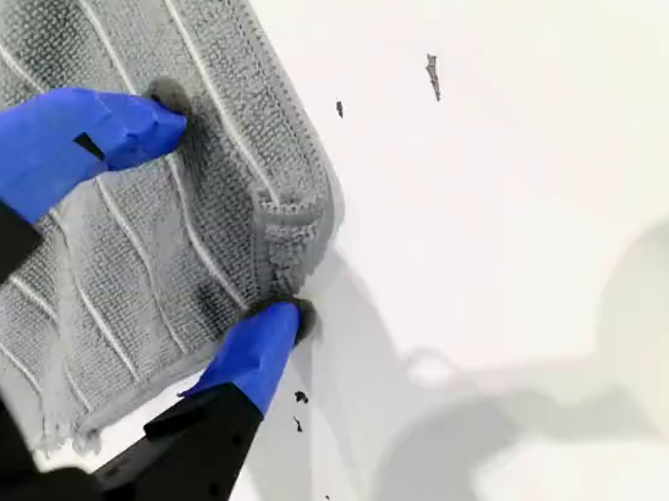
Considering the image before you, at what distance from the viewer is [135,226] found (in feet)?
0.526

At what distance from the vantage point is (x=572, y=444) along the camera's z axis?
0.118 m

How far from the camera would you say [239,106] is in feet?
0.434

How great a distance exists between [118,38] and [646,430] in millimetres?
150

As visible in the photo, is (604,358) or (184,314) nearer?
(604,358)

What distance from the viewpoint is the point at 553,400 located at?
0.118 meters

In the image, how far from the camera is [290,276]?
139 millimetres

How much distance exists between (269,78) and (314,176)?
0.082 ft

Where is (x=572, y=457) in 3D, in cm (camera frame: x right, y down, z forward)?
(5.1, 4.4, 11.8)

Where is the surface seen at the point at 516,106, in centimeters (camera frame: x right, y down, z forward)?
(3.6, -2.8, 10.9)

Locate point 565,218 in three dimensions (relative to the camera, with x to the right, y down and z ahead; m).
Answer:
(0.045, -0.006, 0.109)

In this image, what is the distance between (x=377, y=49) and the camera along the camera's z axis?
4.69 inches

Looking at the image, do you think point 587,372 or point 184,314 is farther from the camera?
point 184,314

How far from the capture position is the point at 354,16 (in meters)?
0.120

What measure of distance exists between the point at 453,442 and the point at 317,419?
37 millimetres

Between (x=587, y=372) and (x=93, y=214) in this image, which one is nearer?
(x=587, y=372)

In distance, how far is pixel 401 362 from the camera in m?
0.133

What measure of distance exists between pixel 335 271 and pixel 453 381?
3.8cm

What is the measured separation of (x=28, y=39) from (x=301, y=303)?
3.86 inches

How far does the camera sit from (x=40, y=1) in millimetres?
140
